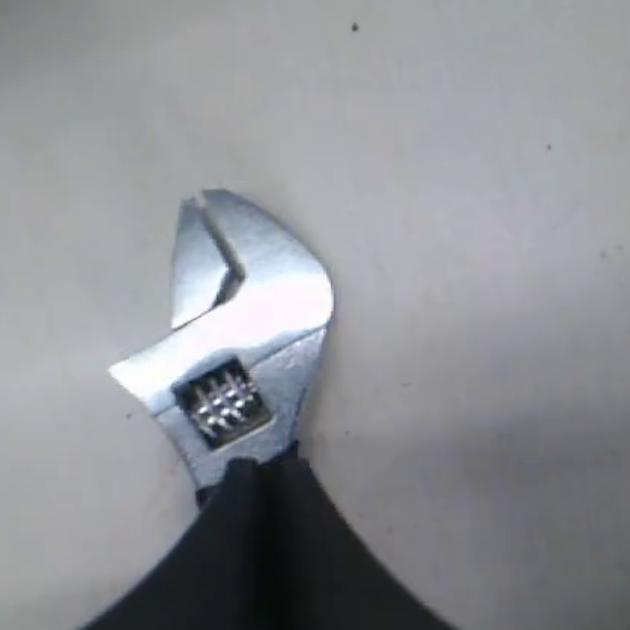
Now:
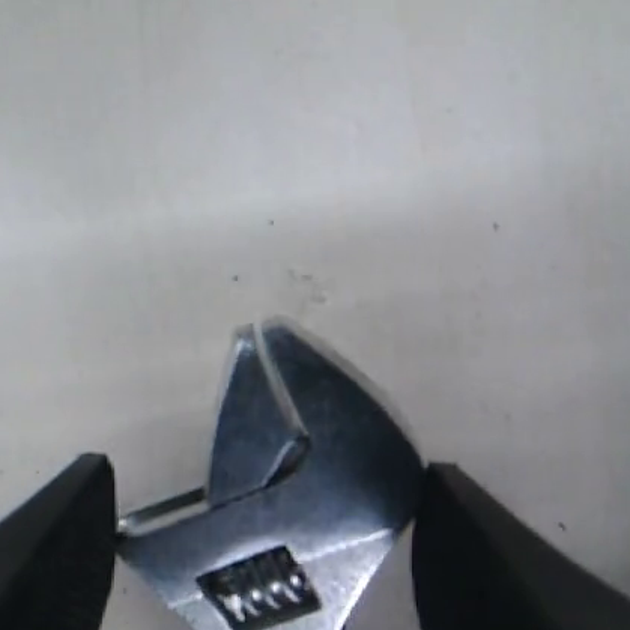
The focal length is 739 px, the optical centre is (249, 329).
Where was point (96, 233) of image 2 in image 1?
[10, 383]
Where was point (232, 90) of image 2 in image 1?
[118, 250]
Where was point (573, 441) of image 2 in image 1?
[462, 548]
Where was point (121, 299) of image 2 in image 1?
[33, 441]
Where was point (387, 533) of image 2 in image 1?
moved
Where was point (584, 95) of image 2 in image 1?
[424, 227]
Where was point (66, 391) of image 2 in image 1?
out of view
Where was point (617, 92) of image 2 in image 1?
[453, 222]
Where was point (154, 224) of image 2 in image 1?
[59, 371]
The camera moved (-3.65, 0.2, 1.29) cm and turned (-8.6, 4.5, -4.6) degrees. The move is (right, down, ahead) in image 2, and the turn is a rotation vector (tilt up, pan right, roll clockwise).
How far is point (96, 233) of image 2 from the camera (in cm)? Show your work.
Match in image 1: (10, 383)
Lens distortion: small
With the camera's turn undone = (10, 383) rotated by (8.6, -4.5, 4.6) degrees = (-56, 250)
Disparity in x = -56 − 96 = -152 px
Pixels from centre = -56 − 249 = -305 px
Depth = (focal length × move right − pixels from centre × move ahead) / disparity = (739 × (-3.65) − (-305) × 1.29) / (-152) = (-2697.35 − (-393.45)) / (-152) = -2303.9 / (-152) = 15.2 cm
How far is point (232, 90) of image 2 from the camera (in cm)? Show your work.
Match in image 1: (118, 250)
Lens distortion: small
With the camera's turn undone = (118, 250) rotated by (8.6, -4.5, 4.6) degrees = (64, 119)
Disparity in x = 64 − 232 = -168 px
Pixels from centre = 64 − 249 = -185 px
Depth = (focal length × move right − pixels from centre × move ahead) / disparity = (739 × (-3.65) − (-185) × 1.29) / (-168) = (-2697.35 − (-238.65)) / (-168) = -2458.7 / (-168) = 14.6 cm
